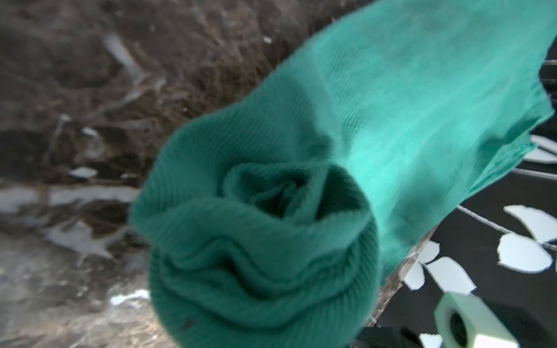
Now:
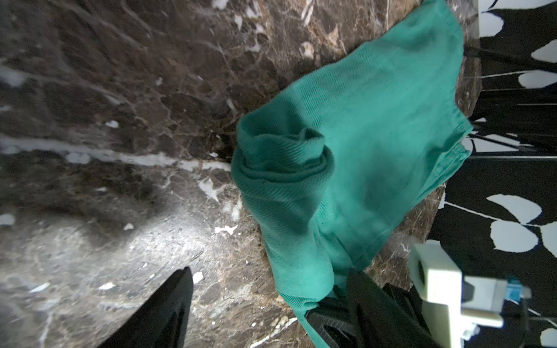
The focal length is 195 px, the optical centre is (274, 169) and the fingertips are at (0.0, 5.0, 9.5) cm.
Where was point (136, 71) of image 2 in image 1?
out of view
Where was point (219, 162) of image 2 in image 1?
[104, 187]
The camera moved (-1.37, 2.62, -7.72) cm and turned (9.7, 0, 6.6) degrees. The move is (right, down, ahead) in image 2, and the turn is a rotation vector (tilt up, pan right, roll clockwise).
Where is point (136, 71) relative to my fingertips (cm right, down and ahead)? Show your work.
In image 1: out of view, so can't triangulate
Depth by eye ≈ 10.0 cm
Right of the camera ≈ -7.1 cm
Down from the camera ≈ -4.7 cm
From the fingertips = (right, down, depth) − fingertips = (-7.1, -4.7, 10.0) − (0.0, 5.0, 9.5) = (-7.1, -9.7, 0.5) cm
Would the fingertips close on that exact spot? no
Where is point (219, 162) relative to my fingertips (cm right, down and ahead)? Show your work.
In image 1: (104, 187)
Lens distortion: small
Corrected for the turn = (104, 187) rotated by (-9.7, 0, -6.6) degrees = (103, 242)
Disparity in x = 103 − 219 = -116 px
Pixels from centre = 103 − 274 = -171 px
Depth = (focal length × move right − pixels from centre × move ahead) ÷ disparity = (195 × (-1.37) − (-171) × (-7.72)) ÷ (-116) = (-267.15 − 1320.12) ÷ (-116) = -1587.27 ÷ (-116) = 13.7 cm
Right of the camera = (x − centre x) × depth ÷ focal length = (219 − 274) × 13.7 ÷ 195 = -3.9 cm
Down from the camera = (y − centre y) × depth ÷ focal length = (162 − 169) × 13.7 ÷ 195 = -0.5 cm
From the fingertips = (right, down, depth) − fingertips = (-3.9, -0.5, 13.7) − (0.0, 5.0, 9.5) = (-3.9, -5.5, 4.2) cm
Would the fingertips close on that exact spot? no
